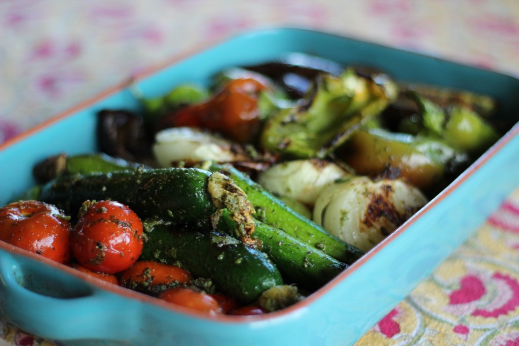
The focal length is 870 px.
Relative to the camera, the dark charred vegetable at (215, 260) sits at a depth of 40.0 centimetres.
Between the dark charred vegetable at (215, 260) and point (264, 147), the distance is 13.1 centimetres.
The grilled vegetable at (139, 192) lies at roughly 42.1 centimetres from the camera.
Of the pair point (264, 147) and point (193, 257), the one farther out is point (264, 147).
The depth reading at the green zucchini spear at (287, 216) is 43.9 centimetres.
